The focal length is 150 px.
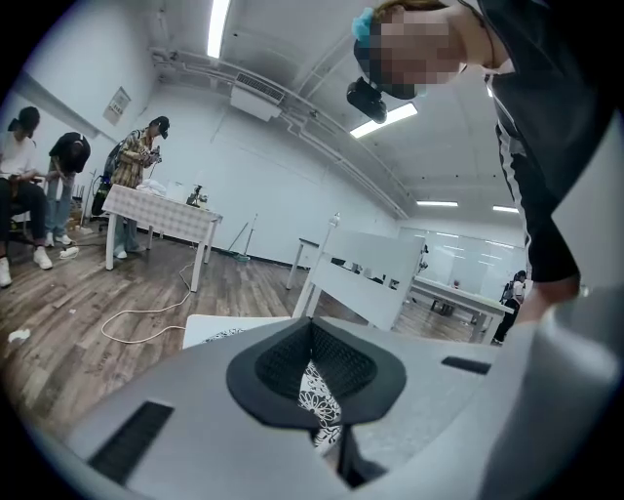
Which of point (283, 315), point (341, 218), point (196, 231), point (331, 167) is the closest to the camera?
point (196, 231)

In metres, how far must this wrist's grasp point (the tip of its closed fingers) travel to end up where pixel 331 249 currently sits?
0.444

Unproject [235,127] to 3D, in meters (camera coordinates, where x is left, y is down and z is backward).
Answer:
(1.653, -2.536, -2.249)

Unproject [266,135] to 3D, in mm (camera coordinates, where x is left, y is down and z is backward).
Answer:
(1072, -2527, -2623)

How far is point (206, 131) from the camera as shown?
6.483ft

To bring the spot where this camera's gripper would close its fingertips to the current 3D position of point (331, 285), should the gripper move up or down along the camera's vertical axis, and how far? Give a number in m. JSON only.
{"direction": "down", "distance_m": 0.073}

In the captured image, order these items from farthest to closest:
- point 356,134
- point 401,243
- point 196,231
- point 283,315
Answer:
1. point 356,134
2. point 283,315
3. point 196,231
4. point 401,243

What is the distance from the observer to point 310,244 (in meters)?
1.817

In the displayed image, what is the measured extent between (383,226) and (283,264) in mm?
4102

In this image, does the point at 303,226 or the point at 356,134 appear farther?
the point at 303,226

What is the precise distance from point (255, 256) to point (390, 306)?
327.4 cm

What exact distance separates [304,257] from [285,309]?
94.18 inches

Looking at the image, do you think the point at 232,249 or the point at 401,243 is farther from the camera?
the point at 232,249

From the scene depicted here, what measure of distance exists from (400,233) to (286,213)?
472.2 cm

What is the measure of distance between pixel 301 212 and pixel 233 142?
7.196 ft

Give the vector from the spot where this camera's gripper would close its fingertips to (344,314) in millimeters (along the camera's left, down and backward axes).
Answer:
(-387, 824, -1718)

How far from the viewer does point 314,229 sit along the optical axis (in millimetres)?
3781

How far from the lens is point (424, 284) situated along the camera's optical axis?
2.763ft

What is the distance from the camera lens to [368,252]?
1.382 ft

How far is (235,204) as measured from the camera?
2.717 m

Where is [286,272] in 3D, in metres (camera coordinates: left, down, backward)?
(0.626, 0.503, -3.058)

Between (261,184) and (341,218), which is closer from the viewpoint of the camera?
(261,184)

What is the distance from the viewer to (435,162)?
300.7 cm

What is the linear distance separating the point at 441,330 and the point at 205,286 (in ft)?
12.911

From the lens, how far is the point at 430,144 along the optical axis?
8.238ft

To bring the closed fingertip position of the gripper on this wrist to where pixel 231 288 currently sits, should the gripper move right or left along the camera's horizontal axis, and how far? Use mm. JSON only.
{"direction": "left", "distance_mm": 997}

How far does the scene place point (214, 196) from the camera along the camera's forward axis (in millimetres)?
2453
